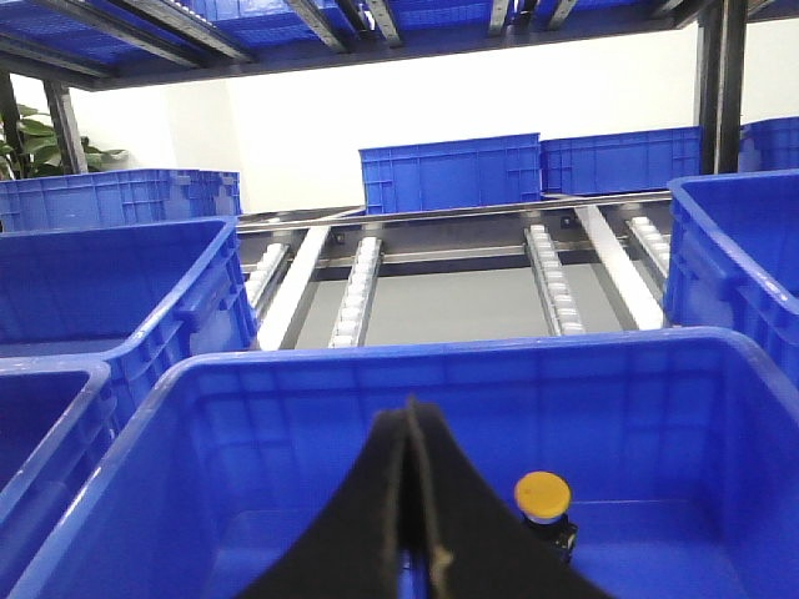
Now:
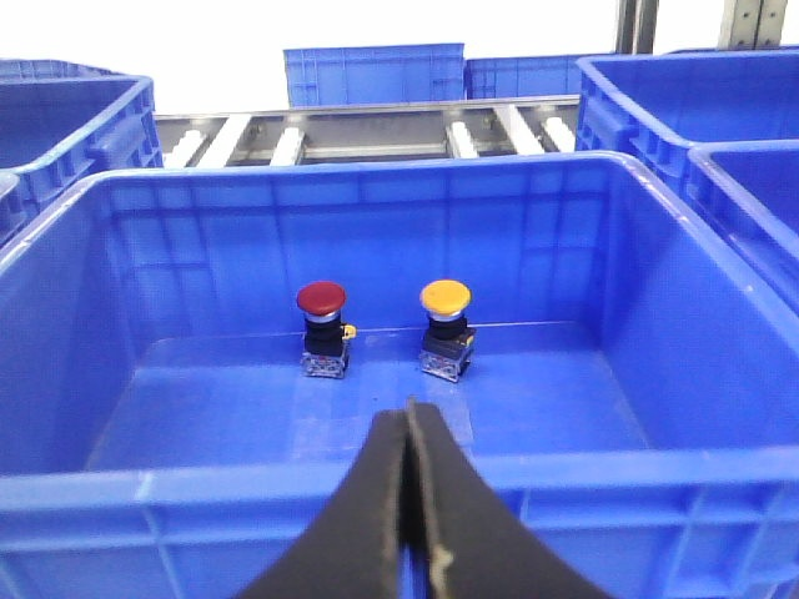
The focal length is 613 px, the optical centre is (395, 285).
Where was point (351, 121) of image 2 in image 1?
[427, 227]
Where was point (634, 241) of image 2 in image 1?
[759, 442]
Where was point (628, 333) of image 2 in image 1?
[757, 543]
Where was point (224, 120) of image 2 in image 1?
[304, 231]
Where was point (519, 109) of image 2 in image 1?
[601, 208]
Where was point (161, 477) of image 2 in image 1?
out of view
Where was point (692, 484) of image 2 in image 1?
out of view
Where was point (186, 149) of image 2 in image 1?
[268, 266]
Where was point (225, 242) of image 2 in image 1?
[307, 421]
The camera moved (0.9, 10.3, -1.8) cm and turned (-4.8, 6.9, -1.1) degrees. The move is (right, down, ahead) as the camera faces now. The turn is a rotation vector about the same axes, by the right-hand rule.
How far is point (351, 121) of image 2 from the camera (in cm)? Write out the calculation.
Same point in image 1: (427, 227)
Lens distortion: small
With the camera's turn undone = (427, 227) rotated by (4.8, -6.9, 1.1) degrees = (355, 174)
Shift in y = 174 − 121 = 53 px
Pixels from centre = 174 − 285 = -111 px
Depth = (focal length × move down − pixels from centre × move ahead) / shift = (613 × 10.3 − (-111) × (-1.8)) / 53 = (6313.9 − 199.8) / 53 = 6114.1 / 53 = 115.4 cm
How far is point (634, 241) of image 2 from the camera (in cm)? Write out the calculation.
Same point in image 1: (759, 442)
Lens distortion: small
With the camera's turn undone = (759, 442) rotated by (4.8, -6.9, 1.1) degrees = (658, 386)
Shift in y = 386 − 241 = 145 px
Pixels from centre = 386 − 285 = 101 px
Depth = (focal length × move down − pixels from centre × move ahead) / shift = (613 × 10.3 − 101 × (-1.8)) / 145 = (6313.9 − (-181.8)) / 145 = 6495.7 / 145 = 44.8 cm
